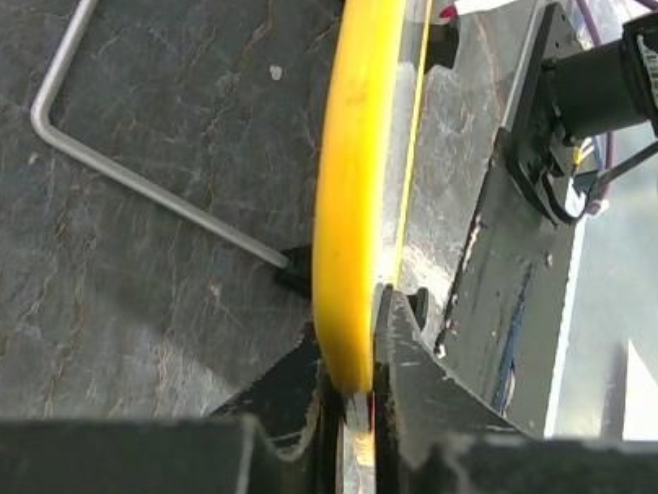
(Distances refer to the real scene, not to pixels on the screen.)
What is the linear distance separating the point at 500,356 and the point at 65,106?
268 mm

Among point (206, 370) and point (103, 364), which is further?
point (206, 370)

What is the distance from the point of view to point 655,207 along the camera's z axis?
0.66m

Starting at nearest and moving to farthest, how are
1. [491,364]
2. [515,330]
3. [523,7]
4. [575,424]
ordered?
[491,364]
[515,330]
[575,424]
[523,7]

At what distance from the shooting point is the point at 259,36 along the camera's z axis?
26.6 cm

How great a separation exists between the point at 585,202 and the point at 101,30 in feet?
1.32

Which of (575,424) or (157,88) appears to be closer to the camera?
(157,88)

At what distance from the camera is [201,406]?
8.58 inches

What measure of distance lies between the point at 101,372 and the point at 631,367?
44.1 centimetres

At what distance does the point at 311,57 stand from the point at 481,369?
18.9 cm

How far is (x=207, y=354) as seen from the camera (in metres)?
0.22

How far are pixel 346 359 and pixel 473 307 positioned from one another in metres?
0.27

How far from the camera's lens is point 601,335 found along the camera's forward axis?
48.2cm

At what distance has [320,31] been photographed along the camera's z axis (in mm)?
295

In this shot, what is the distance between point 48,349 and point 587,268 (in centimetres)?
41.1

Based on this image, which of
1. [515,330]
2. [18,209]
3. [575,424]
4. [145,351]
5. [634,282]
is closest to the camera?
[18,209]

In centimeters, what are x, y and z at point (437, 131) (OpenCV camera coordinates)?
(6.2, -6.6, 35.7)

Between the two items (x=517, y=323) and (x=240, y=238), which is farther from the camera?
(x=517, y=323)

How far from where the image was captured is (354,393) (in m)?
0.10

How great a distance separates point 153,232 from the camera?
21.5 centimetres

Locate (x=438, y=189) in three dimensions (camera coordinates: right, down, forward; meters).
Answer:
(0.061, -0.032, 0.349)

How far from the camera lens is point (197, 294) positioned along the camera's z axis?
224 millimetres

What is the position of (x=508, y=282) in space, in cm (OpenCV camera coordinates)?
(11.1, 2.2, 38.9)
